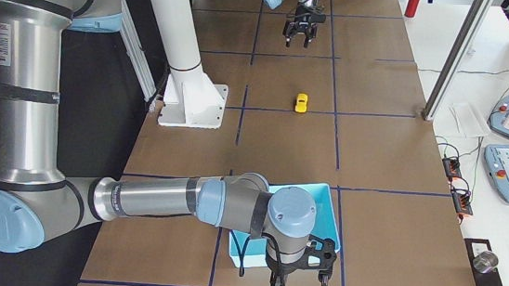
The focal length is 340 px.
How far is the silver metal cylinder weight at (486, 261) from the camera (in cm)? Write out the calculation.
Edge pixels: (473, 261), (498, 261)
True span ≈ 8.2 cm
Span in pixels = 498 - 473 = 25 px
Distance from the camera = focal length × true span / span in pixels = 340 × 8.2 / 25 = 111.5 cm
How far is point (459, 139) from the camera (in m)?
1.518
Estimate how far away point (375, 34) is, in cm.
181.4
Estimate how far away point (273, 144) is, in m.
1.362
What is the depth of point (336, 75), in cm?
162.2
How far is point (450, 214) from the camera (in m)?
1.178
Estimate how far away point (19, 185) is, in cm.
57.1
